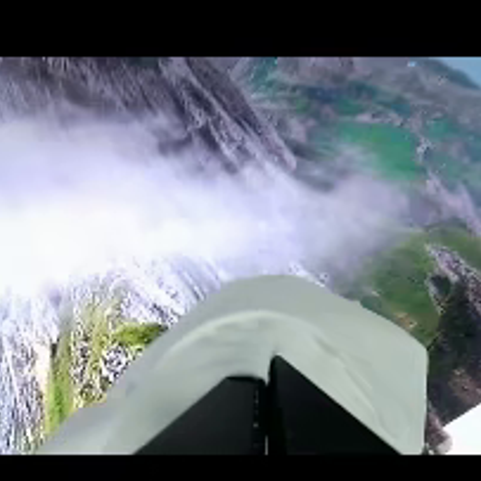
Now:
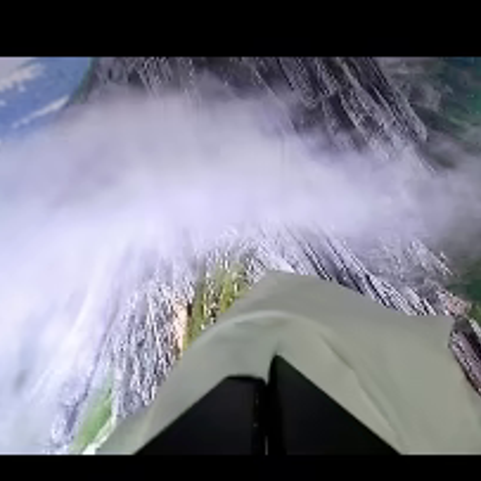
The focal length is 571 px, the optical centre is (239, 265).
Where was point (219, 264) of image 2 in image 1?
[88, 299]
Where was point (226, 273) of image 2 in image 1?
[97, 309]
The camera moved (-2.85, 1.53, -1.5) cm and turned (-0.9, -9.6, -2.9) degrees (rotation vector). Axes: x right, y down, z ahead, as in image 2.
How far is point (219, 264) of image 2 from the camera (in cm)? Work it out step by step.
Match in image 1: (88, 299)
Lens distortion: small
With the camera's turn undone = (88, 299) rotated by (0.9, 9.6, 2.9) degrees = (186, 284)
Shift in x = 186 - 219 = -33 px
Pixels from centre = 186 - 239 = -53 px
Depth = (focal length × move right - pixels from centre × move ahead) / shift = (571 × (-2.85) - (-53) × (-1.5)) / (-33) = (-1627.35 - 79.5) / (-33) = -1706.85 / (-33) = 51.7 cm
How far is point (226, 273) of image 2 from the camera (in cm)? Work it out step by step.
Match in image 1: (97, 309)
Lens distortion: small
With the camera's turn undone = (97, 309) rotated by (0.9, 9.6, 2.9) degrees = (194, 294)
Shift in x = 194 - 226 = -32 px
Pixels from centre = 194 - 239 = -45 px
Depth = (focal length × move right - pixels from centre × move ahead) / shift = (571 × (-2.85) - (-45) × (-1.5)) / (-32) = (-1627.35 - 67.5) / (-32) = -1694.85 / (-32) = 53.0 cm
